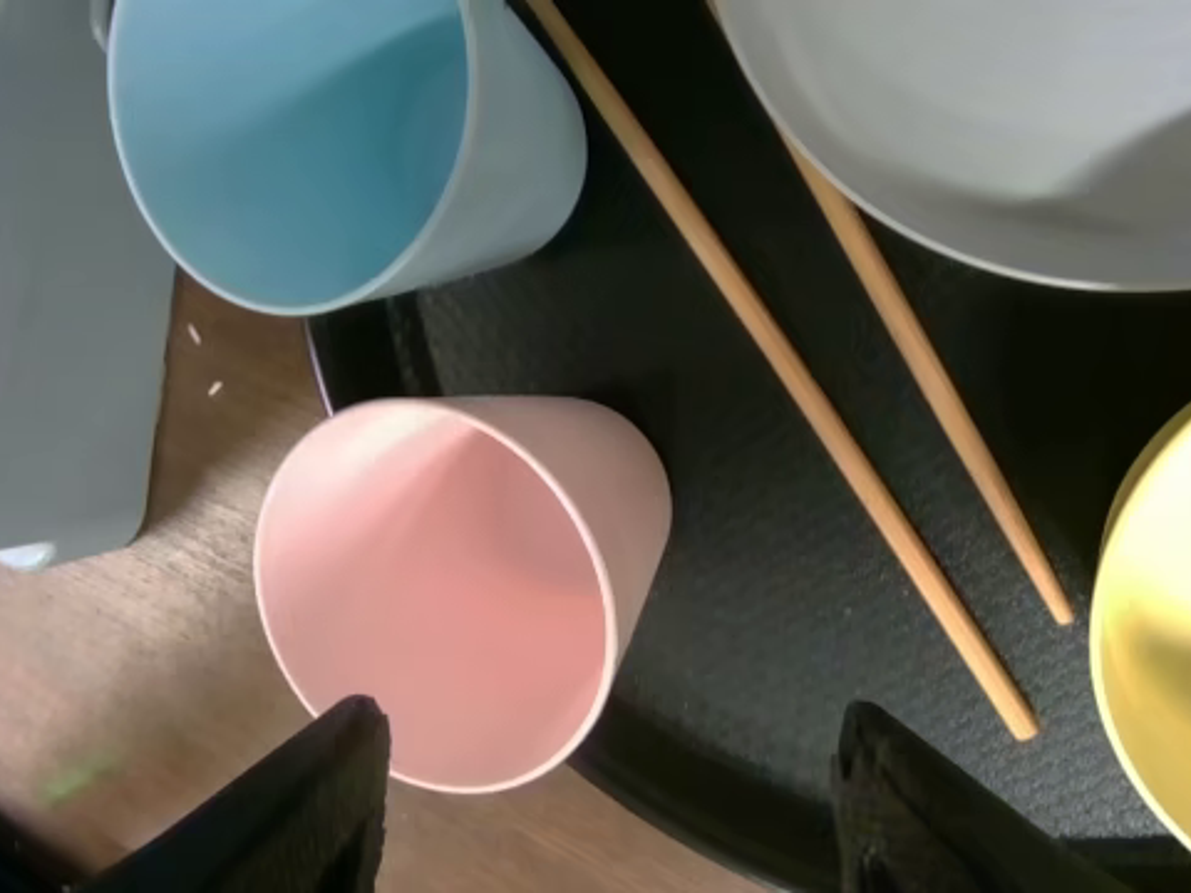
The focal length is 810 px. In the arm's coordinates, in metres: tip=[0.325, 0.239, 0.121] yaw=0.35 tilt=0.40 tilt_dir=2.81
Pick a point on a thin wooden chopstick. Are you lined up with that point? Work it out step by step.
Thin wooden chopstick: pixel (626, 127)
Spot straight below the gripper: (757, 498)
Error right in the image: about -0.034 m
Error up in the image: about 0.092 m
Image right, in the arm's axes = (cos(yaw), sin(yaw)) = (cos(0.35), sin(0.35)) = (0.939, 0.343)
Image up, in the arm's axes = (-sin(yaw), cos(yaw)) = (-0.343, 0.939)
Move = error right * image right + error up * image up = -0.034 * (0.939, 0.343) + 0.092 * (-0.343, 0.939) = (-0.063, 0.075) m
New position = tip + move = (0.325, 0.239) + (-0.063, 0.075) = (0.262, 0.314) m
Length of the move = sqrt((-0.063)^2 + 0.075^2) = 0.098 m
Lined up (within 0.02 m)? 0.098 >= 0.02, so no
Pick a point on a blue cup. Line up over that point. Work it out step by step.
Blue cup: pixel (351, 132)
Spot straight below the gripper: (757, 498)
Error right in the image: about -0.092 m
Error up in the image: about 0.089 m
Image right, in the arm's axes = (cos(yaw), sin(yaw)) = (cos(0.35), sin(0.35)) = (0.939, 0.343)
Image up, in the arm's axes = (-sin(yaw), cos(yaw)) = (-0.343, 0.939)
Move = error right * image right + error up * image up = -0.092 * (0.939, 0.343) + 0.089 * (-0.343, 0.939) = (-0.117, 0.052) m
New position = tip + move = (0.325, 0.239) + (-0.117, 0.052) = (0.208, 0.291) m
Length of the move = sqrt((-0.117)^2 + 0.052^2) = 0.128 m
Already lined up (within 0.02 m)? 0.128 >= 0.02, so no
